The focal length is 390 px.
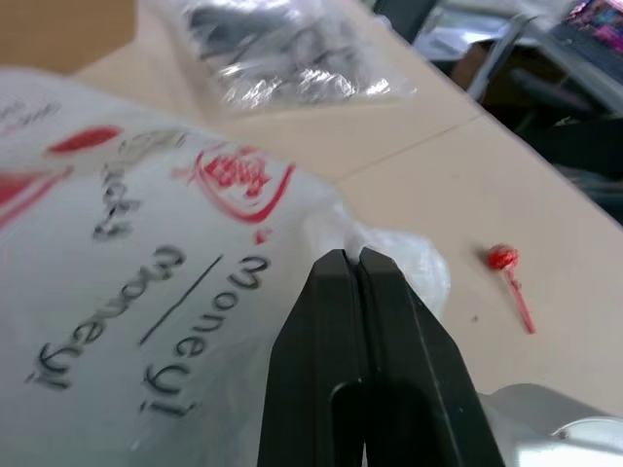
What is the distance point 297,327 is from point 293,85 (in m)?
0.318

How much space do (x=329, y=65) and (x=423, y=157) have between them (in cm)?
13.5

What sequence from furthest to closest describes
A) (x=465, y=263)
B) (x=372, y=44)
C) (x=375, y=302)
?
(x=372, y=44), (x=465, y=263), (x=375, y=302)

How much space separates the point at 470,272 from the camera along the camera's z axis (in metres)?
0.320

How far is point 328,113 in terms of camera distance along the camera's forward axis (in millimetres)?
381

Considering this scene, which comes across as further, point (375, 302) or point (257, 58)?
point (257, 58)

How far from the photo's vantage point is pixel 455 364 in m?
0.061

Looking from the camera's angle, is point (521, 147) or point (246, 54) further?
point (521, 147)

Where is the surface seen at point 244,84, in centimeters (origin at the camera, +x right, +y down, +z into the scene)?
(-5.9, -13.2, 33.4)

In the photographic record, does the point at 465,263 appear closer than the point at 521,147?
Yes

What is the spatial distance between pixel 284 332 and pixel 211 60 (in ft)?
1.119

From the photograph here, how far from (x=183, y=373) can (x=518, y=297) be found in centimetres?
30.2

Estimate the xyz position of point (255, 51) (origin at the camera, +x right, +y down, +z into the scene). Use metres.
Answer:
(-0.053, -0.171, 0.355)

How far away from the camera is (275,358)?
0.065 metres

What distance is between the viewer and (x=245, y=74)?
0.337 m

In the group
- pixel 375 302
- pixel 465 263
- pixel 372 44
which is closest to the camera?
pixel 375 302

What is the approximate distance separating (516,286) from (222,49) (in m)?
0.337

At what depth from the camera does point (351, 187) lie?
33.3 cm

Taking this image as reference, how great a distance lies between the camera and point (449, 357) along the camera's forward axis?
2.42 inches

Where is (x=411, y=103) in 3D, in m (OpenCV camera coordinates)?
(0.117, -0.157, 0.456)

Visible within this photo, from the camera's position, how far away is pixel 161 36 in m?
0.361

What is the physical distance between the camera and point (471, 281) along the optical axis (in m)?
0.315

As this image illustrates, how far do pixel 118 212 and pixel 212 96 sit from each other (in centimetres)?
21.4
